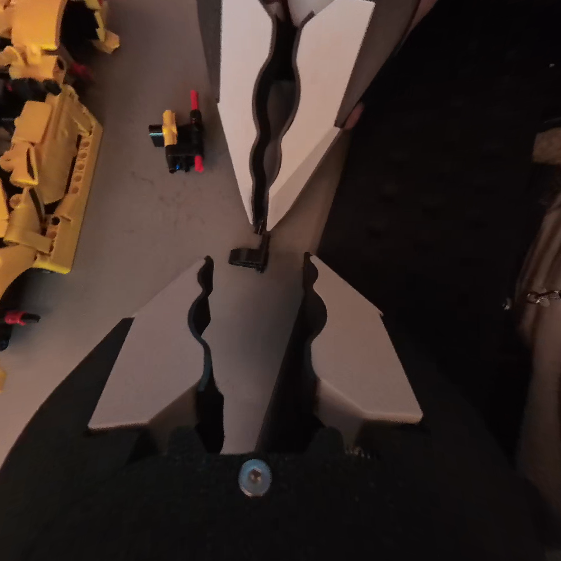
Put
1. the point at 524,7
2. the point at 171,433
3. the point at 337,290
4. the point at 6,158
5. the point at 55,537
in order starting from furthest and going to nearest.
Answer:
the point at 524,7
the point at 6,158
the point at 337,290
the point at 171,433
the point at 55,537

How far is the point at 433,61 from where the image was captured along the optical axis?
0.576 ft

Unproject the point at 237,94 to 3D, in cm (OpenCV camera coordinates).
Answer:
(-2.1, -8.8, 13.2)

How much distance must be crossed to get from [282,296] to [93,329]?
4.48 inches

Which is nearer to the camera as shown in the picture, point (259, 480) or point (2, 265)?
point (259, 480)

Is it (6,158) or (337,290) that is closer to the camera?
(337,290)

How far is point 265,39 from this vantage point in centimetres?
11.9

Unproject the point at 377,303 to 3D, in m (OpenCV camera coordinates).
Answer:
(0.049, 0.012, 0.146)

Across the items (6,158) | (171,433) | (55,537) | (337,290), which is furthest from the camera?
(6,158)

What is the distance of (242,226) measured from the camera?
17.3cm

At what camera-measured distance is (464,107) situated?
17.0 cm

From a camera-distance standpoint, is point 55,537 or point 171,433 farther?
point 171,433

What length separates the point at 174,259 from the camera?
0.167 meters

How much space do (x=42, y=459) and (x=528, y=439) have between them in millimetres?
220

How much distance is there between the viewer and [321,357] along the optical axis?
79 millimetres

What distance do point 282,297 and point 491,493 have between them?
121mm

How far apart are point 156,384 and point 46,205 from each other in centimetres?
15.8

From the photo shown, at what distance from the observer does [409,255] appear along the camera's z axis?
15.2cm

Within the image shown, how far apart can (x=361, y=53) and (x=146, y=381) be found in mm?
137

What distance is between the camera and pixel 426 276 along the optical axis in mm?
150

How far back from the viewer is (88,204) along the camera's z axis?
0.564ft

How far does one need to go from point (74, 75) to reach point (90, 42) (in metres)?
0.047

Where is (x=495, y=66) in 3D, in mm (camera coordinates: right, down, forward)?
(126, -126, 176)
